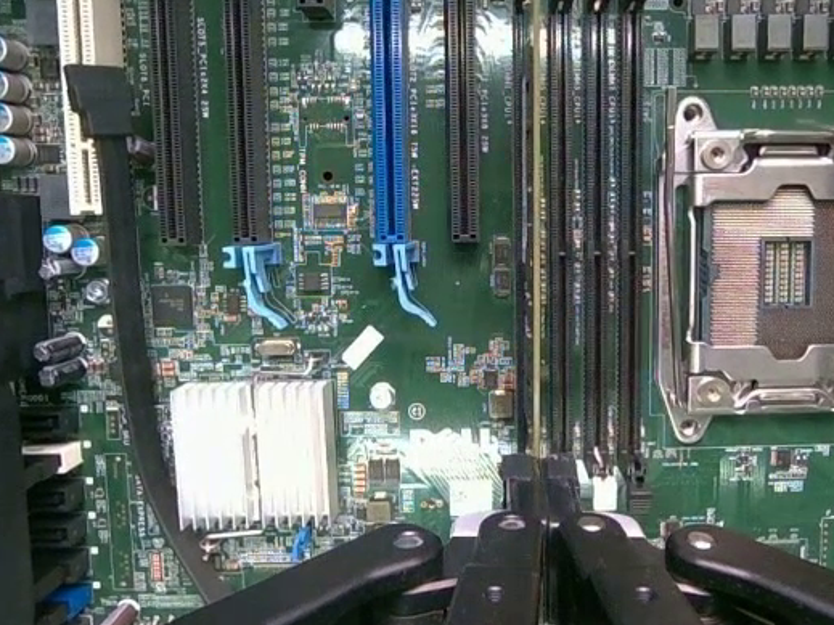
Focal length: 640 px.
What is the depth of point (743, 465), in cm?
19.6
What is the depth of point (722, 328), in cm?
18.9
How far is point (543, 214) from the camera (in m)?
0.186
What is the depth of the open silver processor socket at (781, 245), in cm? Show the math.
Physical size ≈ 8.4 cm
Endpoints: (781, 131), (783, 412)
Apparent size = sqrt((783 - 781)^2 + (412 - 131)^2) = 281 px
Distance = focal length * physical size / apparent size = 640 * 8.4 / 281 = 19.1 cm
